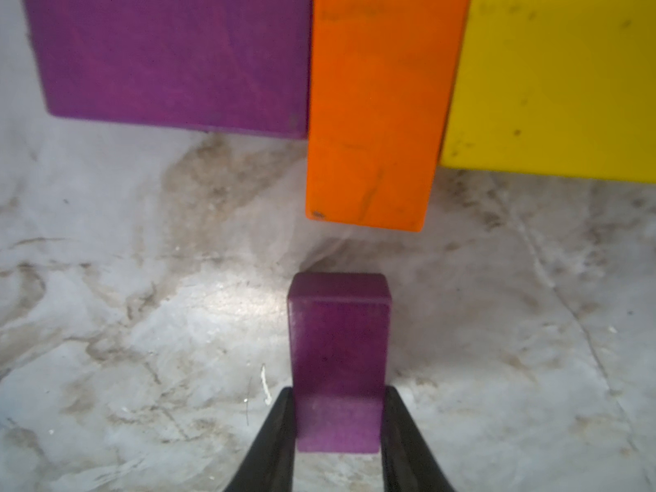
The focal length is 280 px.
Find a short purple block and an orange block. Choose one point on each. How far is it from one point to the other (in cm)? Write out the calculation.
Short purple block: pixel (338, 304), depth ≈ 7.5 cm
Orange block: pixel (384, 45), depth ≈ 5.3 cm
Difference in the image plane ≈ 5.2 cm
Depth difference = 7.5 − 5.3 = 2.2 cm
Straight-line distance = √(difference in the image plane² + depth difference²) = √(5.2² + 2.2²) = 5.6 cm
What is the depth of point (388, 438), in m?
0.079
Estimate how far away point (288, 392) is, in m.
0.088
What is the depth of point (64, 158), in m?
0.081
